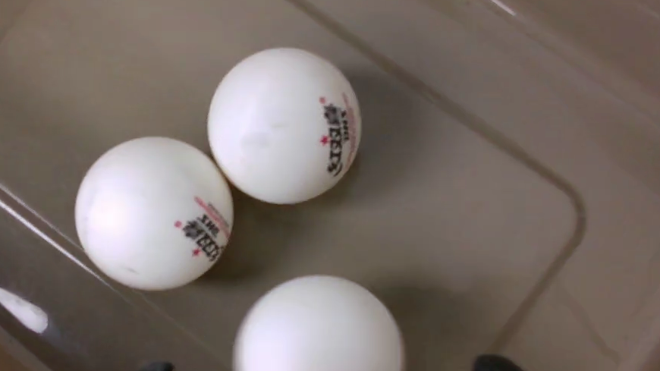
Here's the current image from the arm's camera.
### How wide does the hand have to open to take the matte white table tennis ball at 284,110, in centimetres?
3.9

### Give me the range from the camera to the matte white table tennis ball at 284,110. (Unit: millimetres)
164

